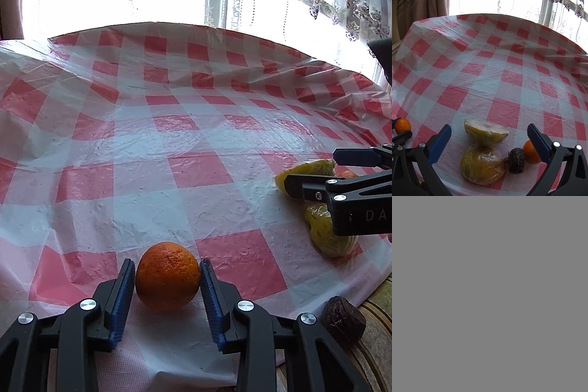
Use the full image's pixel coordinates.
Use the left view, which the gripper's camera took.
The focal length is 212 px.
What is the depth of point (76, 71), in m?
0.275
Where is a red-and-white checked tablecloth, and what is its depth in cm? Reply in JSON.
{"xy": [131, 150], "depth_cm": 23.2}
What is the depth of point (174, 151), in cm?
23.2
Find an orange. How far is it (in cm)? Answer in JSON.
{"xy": [167, 276], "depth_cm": 10.1}
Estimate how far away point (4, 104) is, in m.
0.169
